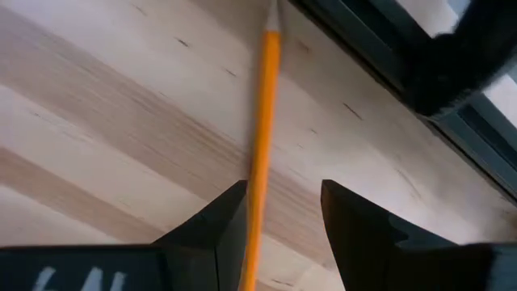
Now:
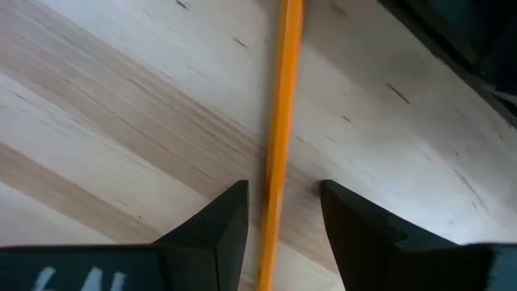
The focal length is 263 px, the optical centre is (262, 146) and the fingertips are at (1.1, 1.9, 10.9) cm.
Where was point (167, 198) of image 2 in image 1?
[164, 198]
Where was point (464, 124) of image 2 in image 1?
[402, 135]
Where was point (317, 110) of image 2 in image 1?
[291, 124]
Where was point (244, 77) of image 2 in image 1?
[231, 98]
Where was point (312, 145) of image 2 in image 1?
[286, 151]
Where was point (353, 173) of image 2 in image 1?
[320, 174]
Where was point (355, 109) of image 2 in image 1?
[320, 124]
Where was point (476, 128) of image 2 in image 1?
[411, 137]
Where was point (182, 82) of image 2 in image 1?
[178, 101]
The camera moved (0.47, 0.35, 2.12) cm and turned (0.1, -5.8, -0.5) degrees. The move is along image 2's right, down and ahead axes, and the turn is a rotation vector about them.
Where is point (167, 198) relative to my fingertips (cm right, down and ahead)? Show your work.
Match in image 1: (164, 198)
Lens distortion: small
Without the rotation = (164, 198) rotated by (-0.1, 5.8, 0.5) degrees = (193, 196)
Shift in x = 193 - 167 = 26 px
Pixels from centre = 193 - 262 = -69 px
Depth = (focal length * move right - pixels from centre * move ahead) / shift = (263 * 0.47 - (-69) * 2.12) / 26 = (123.61 - (-146.28)) / 26 = 269.89 / 26 = 10.4 cm
Right of the camera = (x - centre x) * depth / focal length = (167 - 262) * 10.4 / 263 = -3.8 cm
Down from the camera = (y - centre y) * depth / focal length = (198 - 146) * 10.4 / 263 = 2.1 cm
From the fingertips = (right, down, depth) - fingertips = (-3.8, 2.1, 10.4) - (1.1, 1.9, 10.9) = (-4.9, 0.2, -0.5) cm
Would closing now pinch that exact spot? maybe
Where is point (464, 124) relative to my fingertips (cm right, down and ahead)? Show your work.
Match in image 1: (402, 135)
Lens distortion: small
Without the rotation = (402, 135) rotated by (-0.1, 5.8, 0.5) degrees = (438, 136)
Shift in x = 438 - 464 = -26 px
Pixels from centre = 438 - 262 = 176 px
Depth = (focal length * move right - pixels from centre * move ahead) / shift = (263 * 0.47 - 176 * 2.12) / (-26) = (123.61 - 373.12) / (-26) = -249.51 / (-26) = 9.6 cm
Right of the camera = (x - centre x) * depth / focal length = (464 - 262) * 9.6 / 263 = 7.4 cm
Down from the camera = (y - centre y) * depth / focal length = (124 - 146) * 9.6 / 263 = -0.8 cm
From the fingertips = (right, down, depth) - fingertips = (7.4, -0.8, 9.6) - (1.1, 1.9, 10.9) = (6.3, -2.7, -1.3) cm
Would closing now pinch that exact spot? no
